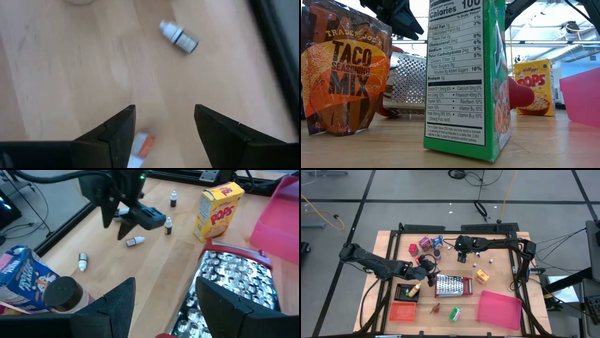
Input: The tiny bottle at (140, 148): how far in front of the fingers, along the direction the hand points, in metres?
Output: Roughly 0.026 m.
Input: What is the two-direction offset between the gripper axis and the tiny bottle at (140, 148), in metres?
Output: 0.021 m left, 0.061 m down.
